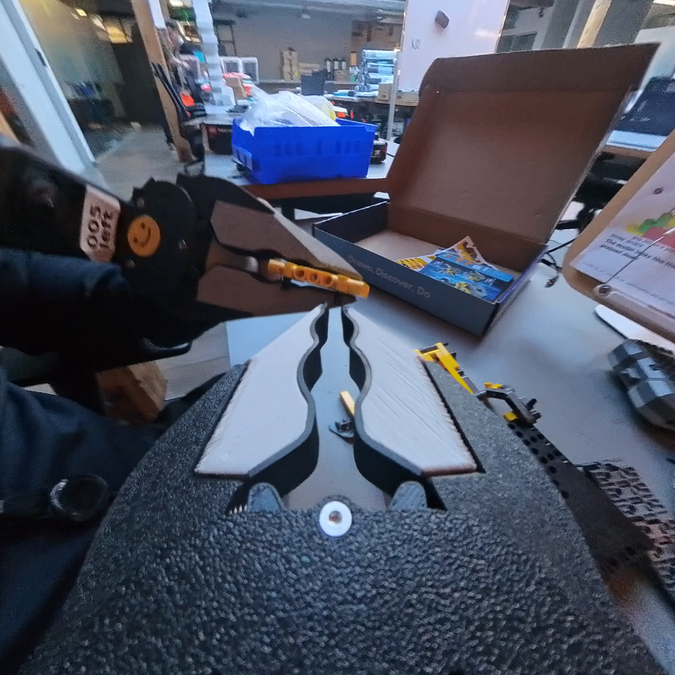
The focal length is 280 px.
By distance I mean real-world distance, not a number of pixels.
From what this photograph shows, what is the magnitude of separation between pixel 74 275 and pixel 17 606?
10.81 inches

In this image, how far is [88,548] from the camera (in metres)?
0.169

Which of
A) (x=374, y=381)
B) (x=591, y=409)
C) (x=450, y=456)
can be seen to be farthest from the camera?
(x=591, y=409)

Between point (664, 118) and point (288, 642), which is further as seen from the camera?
point (664, 118)

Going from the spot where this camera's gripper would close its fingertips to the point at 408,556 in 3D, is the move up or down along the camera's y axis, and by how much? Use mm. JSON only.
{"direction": "down", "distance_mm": 50}

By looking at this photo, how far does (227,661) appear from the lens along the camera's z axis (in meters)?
0.037

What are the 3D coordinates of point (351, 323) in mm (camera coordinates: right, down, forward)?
(6, -6, 121)

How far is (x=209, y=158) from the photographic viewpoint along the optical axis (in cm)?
80.1

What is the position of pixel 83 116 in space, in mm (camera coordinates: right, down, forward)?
(-3820, -3333, 4265)

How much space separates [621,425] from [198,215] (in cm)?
41.9

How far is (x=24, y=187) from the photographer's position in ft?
0.399

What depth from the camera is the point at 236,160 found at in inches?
27.65

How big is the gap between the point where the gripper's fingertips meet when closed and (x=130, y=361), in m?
0.355

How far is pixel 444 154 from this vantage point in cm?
55.3

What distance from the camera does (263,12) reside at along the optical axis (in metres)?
4.965

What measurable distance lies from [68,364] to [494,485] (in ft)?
1.573

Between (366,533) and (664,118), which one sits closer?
(366,533)

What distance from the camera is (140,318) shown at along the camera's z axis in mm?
299

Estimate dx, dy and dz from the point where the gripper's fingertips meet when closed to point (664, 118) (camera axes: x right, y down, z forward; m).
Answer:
(2.091, -1.388, 1.659)

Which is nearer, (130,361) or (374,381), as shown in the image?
(374,381)

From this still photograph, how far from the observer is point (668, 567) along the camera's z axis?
0.621 ft

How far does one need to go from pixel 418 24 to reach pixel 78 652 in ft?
10.707

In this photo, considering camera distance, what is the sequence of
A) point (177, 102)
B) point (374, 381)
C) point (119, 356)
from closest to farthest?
point (374, 381) → point (119, 356) → point (177, 102)

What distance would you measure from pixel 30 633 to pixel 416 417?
21.1 cm

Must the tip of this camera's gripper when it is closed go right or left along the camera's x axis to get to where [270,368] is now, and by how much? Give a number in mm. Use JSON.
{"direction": "left", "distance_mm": 22}

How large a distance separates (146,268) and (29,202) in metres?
0.064

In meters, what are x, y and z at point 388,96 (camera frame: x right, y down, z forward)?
(0.512, -2.431, 2.853)
